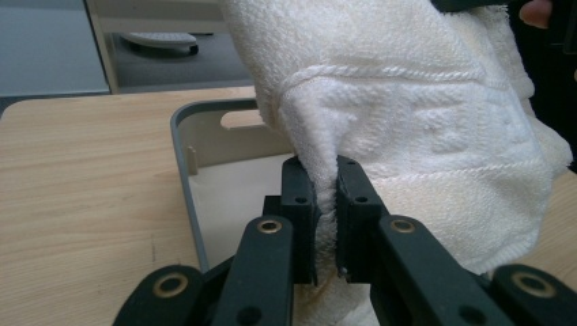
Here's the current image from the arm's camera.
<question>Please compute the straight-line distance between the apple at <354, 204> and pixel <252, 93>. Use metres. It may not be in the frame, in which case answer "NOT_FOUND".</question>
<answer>NOT_FOUND</answer>
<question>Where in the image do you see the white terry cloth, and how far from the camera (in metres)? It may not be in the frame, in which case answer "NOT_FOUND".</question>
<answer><422, 122>, 0.123 m</answer>
